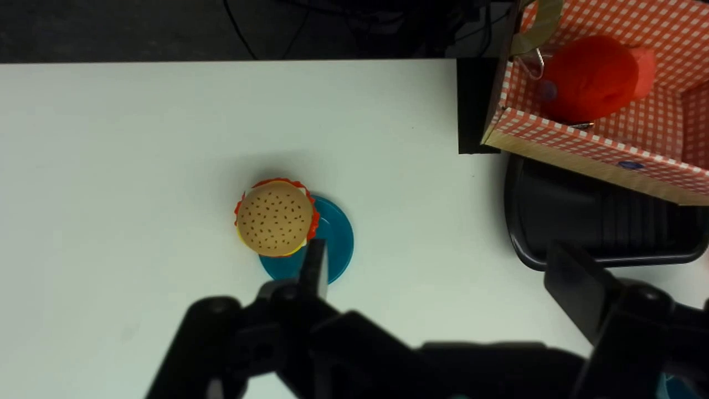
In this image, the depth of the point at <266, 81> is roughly 43 cm.
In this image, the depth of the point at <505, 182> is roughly 44 cm.
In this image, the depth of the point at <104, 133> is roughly 41 cm.
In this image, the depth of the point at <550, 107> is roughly 41 cm.
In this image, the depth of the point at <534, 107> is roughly 44 cm.
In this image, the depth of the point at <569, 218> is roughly 46 cm.
